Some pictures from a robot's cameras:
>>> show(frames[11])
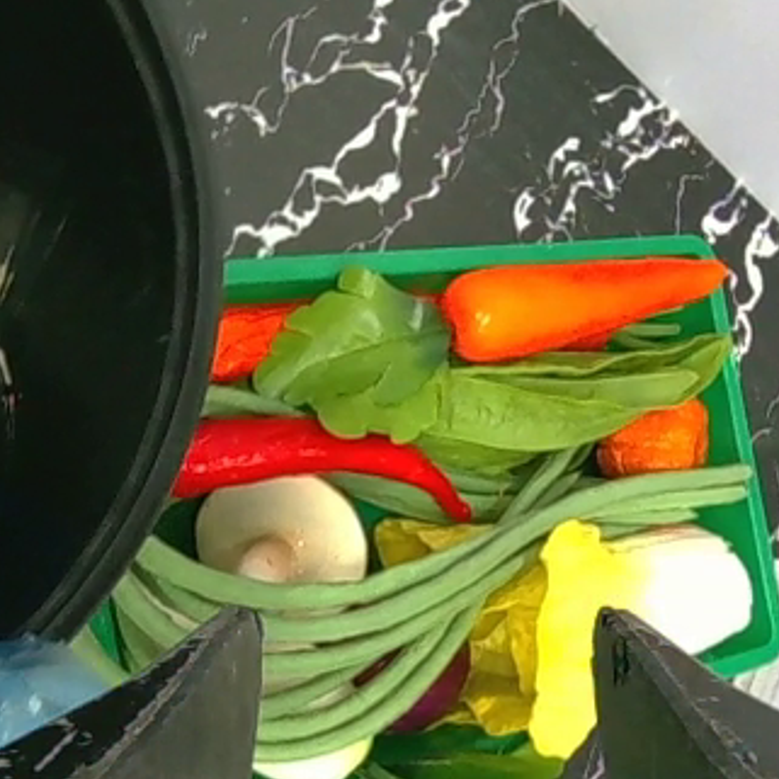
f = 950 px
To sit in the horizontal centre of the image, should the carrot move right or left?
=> Left.
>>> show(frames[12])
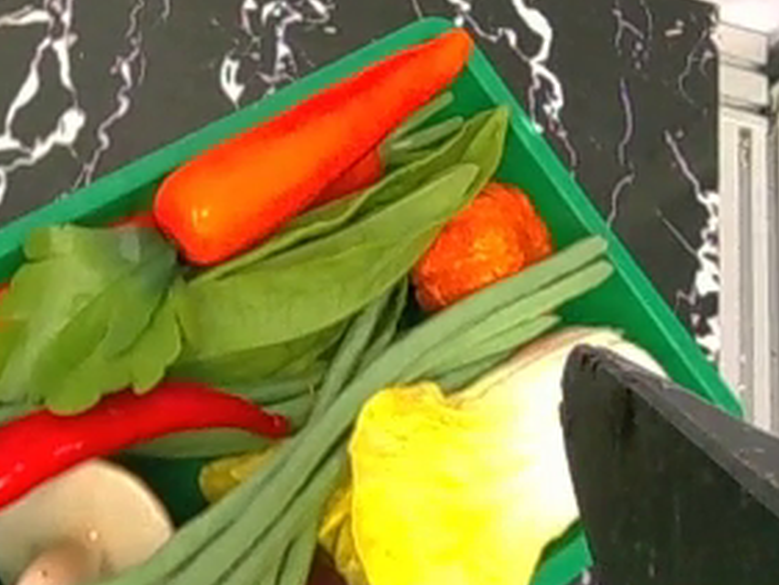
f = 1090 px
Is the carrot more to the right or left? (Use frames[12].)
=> Left.
